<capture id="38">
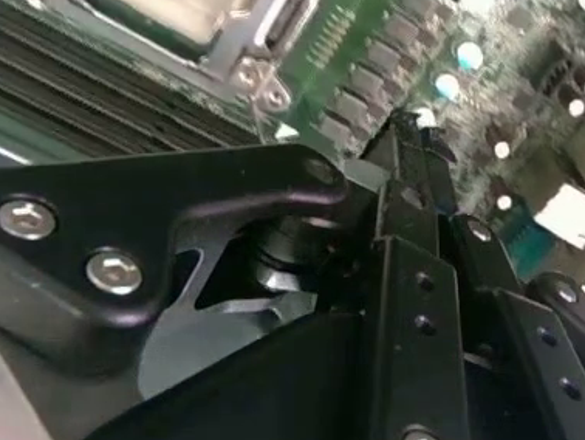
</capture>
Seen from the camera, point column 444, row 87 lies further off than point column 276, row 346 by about 0.118 m.
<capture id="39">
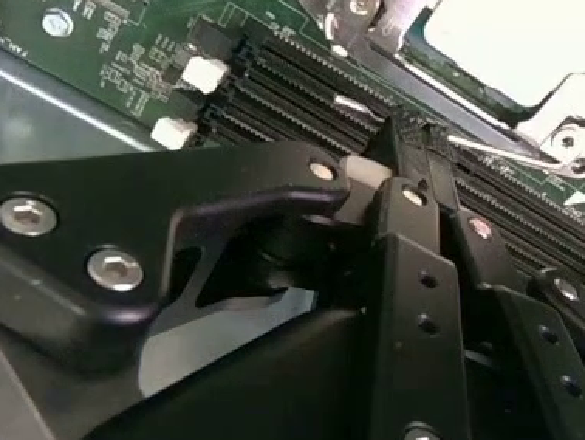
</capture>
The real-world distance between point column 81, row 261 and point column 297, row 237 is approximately 0.044 m.
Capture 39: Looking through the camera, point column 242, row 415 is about 0.067 m away.
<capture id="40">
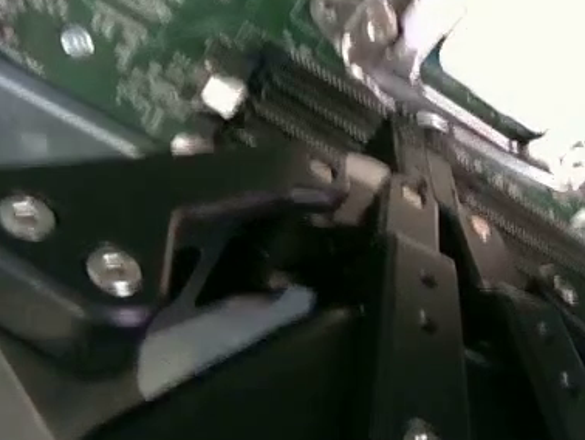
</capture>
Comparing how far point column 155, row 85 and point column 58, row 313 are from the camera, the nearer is point column 58, row 313.
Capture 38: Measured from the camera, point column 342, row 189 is 0.113 m away.
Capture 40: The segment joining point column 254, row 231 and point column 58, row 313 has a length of 0.043 m.
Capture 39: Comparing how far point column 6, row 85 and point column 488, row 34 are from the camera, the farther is point column 6, row 85.
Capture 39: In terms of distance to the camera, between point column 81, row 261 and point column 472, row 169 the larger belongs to point column 472, row 169.
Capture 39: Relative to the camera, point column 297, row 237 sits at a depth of 0.108 m.
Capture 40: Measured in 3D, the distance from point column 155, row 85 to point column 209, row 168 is 0.089 m.
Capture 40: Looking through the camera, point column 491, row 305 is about 0.097 m away.
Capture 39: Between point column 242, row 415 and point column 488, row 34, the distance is 0.118 m.
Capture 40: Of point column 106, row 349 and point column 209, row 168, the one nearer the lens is point column 106, row 349.
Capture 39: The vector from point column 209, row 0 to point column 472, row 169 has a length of 0.087 m.
